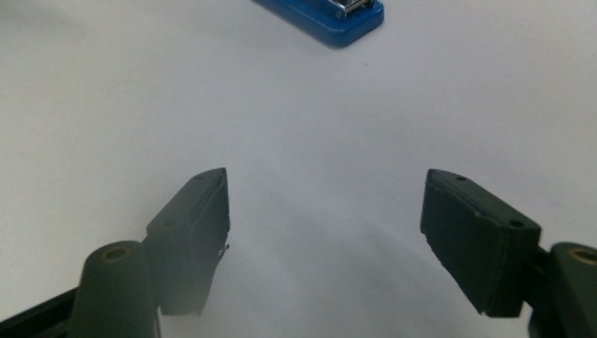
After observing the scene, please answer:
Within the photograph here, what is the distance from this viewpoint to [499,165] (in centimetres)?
14.6

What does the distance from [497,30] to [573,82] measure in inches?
2.16

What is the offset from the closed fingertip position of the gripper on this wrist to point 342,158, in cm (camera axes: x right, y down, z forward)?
(1.3, -1.1, 3.6)

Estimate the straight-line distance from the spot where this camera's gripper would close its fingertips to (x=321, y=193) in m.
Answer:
0.026

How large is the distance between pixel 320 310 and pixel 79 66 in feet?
0.625

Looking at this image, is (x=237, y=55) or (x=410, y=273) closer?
(x=410, y=273)

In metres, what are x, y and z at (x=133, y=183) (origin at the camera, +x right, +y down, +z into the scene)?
(-0.076, 0.007, 0.141)

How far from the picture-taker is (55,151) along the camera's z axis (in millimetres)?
150

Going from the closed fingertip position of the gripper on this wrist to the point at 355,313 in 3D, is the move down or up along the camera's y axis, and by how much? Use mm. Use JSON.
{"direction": "down", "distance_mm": 47}

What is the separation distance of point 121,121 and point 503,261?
171 mm

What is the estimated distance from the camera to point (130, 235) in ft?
0.422

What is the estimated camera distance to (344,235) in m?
0.129

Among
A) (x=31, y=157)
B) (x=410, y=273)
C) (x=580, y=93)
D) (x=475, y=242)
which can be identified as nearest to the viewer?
(x=475, y=242)

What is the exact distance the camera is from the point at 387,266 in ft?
0.400

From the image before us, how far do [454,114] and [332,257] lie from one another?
0.101 m

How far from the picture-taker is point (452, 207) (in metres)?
0.081

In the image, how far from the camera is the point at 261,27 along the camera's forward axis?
199 millimetres

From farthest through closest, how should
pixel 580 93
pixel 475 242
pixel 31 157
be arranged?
pixel 580 93
pixel 31 157
pixel 475 242

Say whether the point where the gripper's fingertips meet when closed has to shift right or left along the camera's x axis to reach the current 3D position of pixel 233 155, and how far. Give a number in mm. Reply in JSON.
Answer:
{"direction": "left", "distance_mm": 40}

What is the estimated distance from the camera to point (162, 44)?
19.1cm

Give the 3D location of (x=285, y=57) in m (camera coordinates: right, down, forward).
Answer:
(-0.008, -0.067, 0.185)

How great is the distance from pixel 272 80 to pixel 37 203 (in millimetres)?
127

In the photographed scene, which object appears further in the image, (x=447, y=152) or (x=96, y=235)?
(x=447, y=152)

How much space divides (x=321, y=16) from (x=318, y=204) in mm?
121

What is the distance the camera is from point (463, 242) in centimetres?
7.7

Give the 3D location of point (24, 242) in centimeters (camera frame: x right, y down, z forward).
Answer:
(-11.4, 3.1, 12.7)
